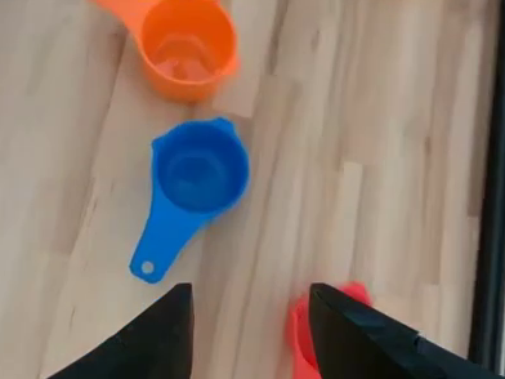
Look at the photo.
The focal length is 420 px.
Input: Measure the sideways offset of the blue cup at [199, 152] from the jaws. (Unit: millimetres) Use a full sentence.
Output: Relative to the jaws, the side-to-side position of the blue cup at [199, 152] is 27 millimetres to the left.
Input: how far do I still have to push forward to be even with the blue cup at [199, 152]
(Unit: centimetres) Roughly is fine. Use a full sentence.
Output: Along the gripper's pointing direction, the blue cup at [199, 152] lies ahead of the fingertips by 28 centimetres.
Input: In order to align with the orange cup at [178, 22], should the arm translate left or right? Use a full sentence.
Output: The lateral correction needed for the orange cup at [178, 22] is to the left.
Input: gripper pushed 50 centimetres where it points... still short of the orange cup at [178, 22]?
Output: no
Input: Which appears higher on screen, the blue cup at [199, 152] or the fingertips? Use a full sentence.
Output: The blue cup at [199, 152] is higher in the photo.
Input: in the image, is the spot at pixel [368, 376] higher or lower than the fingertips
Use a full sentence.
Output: The spot at pixel [368, 376] is lower in the image.
